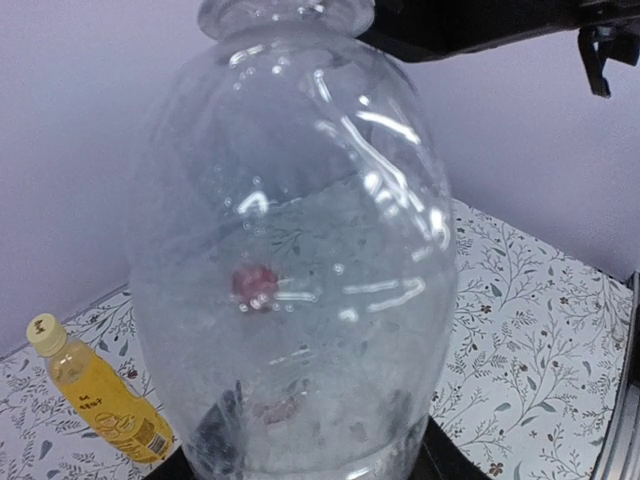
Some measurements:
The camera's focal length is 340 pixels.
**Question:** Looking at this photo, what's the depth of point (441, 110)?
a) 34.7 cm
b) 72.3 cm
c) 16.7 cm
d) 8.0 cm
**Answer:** b

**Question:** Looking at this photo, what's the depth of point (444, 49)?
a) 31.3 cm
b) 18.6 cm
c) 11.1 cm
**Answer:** c

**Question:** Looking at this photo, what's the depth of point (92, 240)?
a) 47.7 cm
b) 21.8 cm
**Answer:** a

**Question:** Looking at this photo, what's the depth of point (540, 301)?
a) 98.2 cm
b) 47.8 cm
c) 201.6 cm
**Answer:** b

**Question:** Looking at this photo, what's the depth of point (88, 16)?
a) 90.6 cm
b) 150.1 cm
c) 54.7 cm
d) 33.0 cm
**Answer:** d

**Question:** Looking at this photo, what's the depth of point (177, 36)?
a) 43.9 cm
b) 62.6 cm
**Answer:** a

